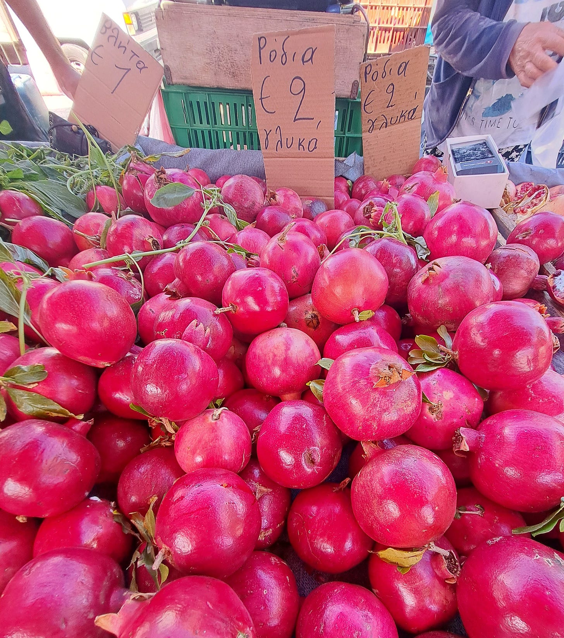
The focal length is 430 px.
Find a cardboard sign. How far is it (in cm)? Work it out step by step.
Location: (296, 109)
Edges: (290, 30), (303, 196)
Apparent span = sqrt((303 - 290)^2 + (196 - 30)^2) = 167 px
True span ≈ 28.2 cm
Depth = focal length * true span / apparent span = 430 * 28.2 / 167 = 72.6 cm
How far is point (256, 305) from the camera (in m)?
0.466
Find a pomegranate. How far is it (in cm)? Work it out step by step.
Location: (208, 522)
Edges: (177, 581), (225, 470)
Apparent span = sqrt((225 - 177)^2 + (581 - 470)^2) = 121 px
True span ≈ 9.6 cm
Depth = focal length * true span / apparent span = 430 * 9.6 / 121 = 34.1 cm
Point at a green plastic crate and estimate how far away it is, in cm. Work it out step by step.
Location: (240, 119)
Edges: (167, 113), (360, 130)
Apparent span = sqrt((360 - 167)^2 + (130 - 113)^2) = 194 px
True span ≈ 45.4 cm
Depth = focal length * true span / apparent span = 430 * 45.4 / 194 = 100.6 cm
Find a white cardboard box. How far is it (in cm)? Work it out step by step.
Location: (477, 183)
Edges: (451, 137), (496, 207)
Apparent span = sqrt((496 - 451)^2 + (207 - 137)^2) = 83 px
True span ≈ 15.7 cm
Depth = focal length * true span / apparent span = 430 * 15.7 / 83 = 81.3 cm
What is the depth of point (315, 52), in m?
0.681
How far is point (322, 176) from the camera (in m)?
0.810
